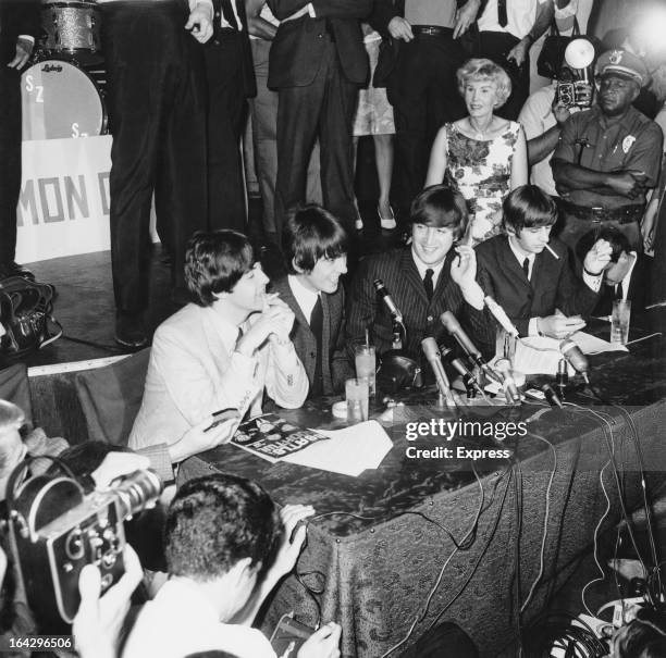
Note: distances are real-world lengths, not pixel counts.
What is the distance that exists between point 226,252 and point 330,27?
1.89 metres

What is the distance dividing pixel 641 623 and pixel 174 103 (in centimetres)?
269

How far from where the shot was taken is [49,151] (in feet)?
14.1

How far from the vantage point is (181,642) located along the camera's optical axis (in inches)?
52.6

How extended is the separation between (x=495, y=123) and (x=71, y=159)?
244 centimetres

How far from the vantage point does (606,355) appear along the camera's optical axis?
2852 mm

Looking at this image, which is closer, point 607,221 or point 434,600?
point 434,600

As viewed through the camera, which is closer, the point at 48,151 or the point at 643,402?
the point at 643,402

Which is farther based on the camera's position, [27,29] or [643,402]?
[27,29]

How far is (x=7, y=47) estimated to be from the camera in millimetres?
3215

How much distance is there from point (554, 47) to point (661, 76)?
2.39 ft

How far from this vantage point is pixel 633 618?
80.9 inches

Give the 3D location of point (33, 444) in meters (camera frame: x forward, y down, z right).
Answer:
(2.01, 0.31, -0.80)

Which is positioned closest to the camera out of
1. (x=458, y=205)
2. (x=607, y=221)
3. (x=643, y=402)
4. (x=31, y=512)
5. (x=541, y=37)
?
(x=31, y=512)

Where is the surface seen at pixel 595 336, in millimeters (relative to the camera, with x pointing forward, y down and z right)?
(3055, 31, 1070)

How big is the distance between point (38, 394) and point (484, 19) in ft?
11.6

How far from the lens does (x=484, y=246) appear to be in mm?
3271

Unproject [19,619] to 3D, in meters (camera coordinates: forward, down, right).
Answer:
(1.44, 0.56, -0.60)

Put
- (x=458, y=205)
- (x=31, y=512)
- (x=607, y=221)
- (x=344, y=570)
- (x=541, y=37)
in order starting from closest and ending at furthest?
(x=31, y=512)
(x=344, y=570)
(x=458, y=205)
(x=607, y=221)
(x=541, y=37)

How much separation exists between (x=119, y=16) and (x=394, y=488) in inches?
92.5

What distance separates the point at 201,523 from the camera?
145cm

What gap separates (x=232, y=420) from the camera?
2.07m

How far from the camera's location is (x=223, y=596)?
145 cm
